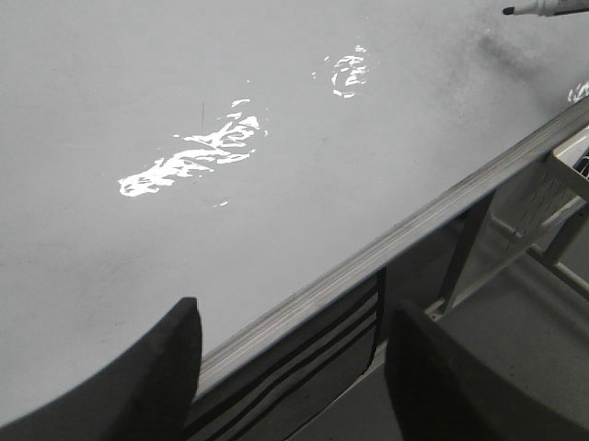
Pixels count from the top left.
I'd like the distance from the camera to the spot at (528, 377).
105.9 centimeters

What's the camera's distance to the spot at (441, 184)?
33.5 centimeters

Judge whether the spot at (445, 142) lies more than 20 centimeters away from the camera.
yes

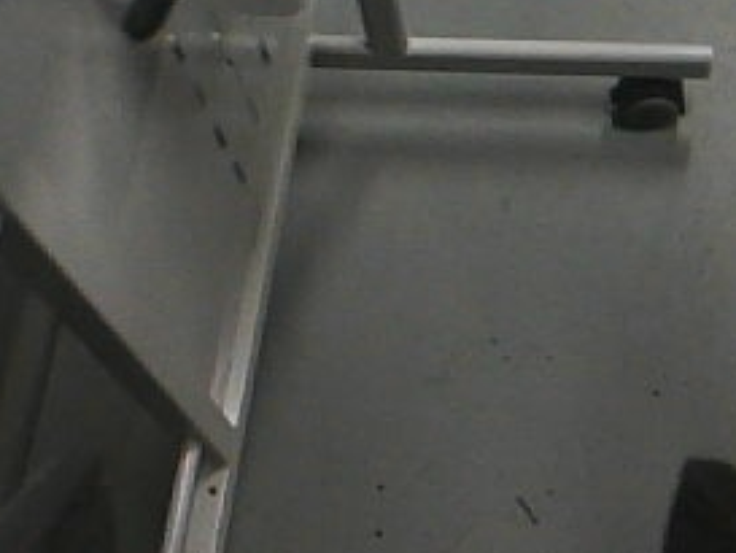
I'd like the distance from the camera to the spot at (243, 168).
72.1 centimeters

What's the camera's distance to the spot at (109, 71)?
51.8 centimeters

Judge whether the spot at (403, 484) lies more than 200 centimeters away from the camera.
no

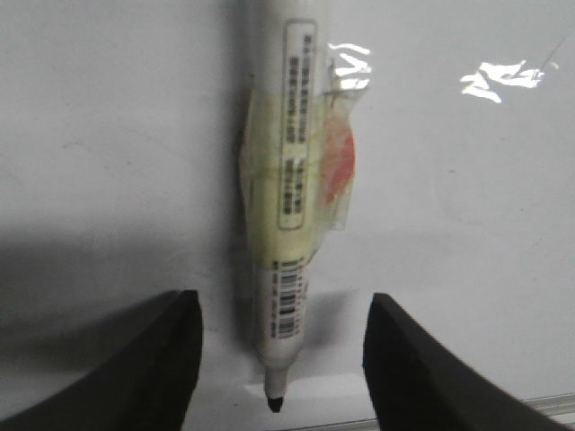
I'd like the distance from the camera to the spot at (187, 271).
12.5 centimeters

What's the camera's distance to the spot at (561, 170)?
13.8 centimeters

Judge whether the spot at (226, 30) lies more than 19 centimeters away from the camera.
no

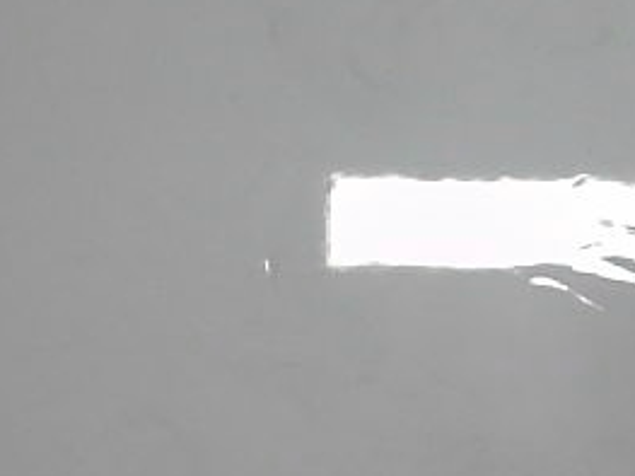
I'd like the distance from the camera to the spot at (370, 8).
37.1 centimeters

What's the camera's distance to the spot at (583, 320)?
32.9 centimeters

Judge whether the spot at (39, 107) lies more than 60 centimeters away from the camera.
no

